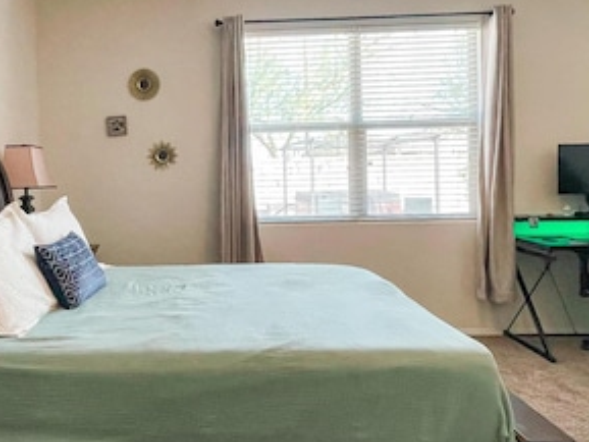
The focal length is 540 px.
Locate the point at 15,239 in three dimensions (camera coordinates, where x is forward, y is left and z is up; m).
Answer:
(1.90, 1.07, -0.07)

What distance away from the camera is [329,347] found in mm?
1530

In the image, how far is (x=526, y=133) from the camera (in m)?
4.17

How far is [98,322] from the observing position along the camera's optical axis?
1.74 metres

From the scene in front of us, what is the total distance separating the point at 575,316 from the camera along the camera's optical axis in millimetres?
4310

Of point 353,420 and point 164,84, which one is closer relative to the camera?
point 353,420

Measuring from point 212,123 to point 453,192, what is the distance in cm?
184

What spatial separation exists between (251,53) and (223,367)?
2.97 metres

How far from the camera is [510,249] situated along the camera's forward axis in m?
4.04

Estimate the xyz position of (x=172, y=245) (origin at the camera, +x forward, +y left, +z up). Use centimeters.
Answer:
(394, 94, -17)

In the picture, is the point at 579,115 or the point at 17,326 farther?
the point at 579,115

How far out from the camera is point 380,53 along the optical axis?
404 cm

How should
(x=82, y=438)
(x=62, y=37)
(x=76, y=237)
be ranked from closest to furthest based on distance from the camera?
(x=82, y=438)
(x=76, y=237)
(x=62, y=37)

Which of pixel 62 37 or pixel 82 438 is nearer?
pixel 82 438

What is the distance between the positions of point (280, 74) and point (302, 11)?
48 centimetres

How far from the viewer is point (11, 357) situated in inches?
55.2

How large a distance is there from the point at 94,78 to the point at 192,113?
79 centimetres

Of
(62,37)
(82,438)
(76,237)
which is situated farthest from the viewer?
(62,37)

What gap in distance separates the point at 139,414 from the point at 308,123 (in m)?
2.96

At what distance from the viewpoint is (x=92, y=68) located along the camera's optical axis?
12.3ft

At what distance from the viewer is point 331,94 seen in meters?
4.05

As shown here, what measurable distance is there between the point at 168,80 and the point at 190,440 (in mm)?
2965

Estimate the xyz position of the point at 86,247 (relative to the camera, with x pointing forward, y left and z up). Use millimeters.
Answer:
(2332, 956, -118)
